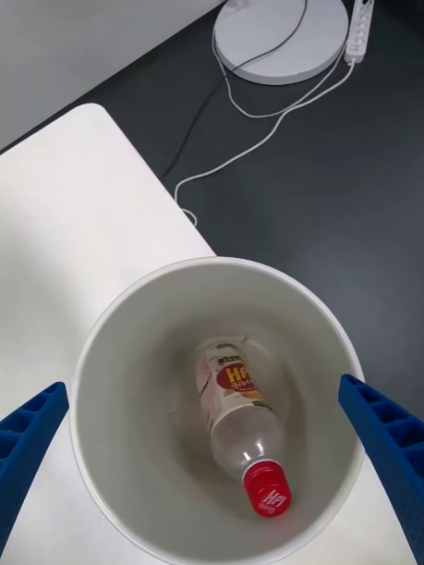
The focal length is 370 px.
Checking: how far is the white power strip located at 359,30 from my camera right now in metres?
I'd estimate 1.50 metres.
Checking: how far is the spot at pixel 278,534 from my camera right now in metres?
I'd estimate 0.24 metres.
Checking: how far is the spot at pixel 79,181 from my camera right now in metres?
I'd estimate 0.59 metres.
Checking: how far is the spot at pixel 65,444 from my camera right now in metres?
I'd estimate 0.47 metres.
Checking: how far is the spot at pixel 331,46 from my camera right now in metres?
I'd estimate 1.50 metres.
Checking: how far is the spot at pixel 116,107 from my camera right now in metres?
I'd estimate 1.63 metres.
